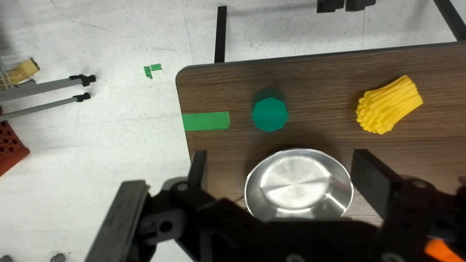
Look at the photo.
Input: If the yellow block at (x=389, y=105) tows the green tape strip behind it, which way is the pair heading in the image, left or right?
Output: right
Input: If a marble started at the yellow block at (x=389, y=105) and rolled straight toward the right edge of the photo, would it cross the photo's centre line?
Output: no
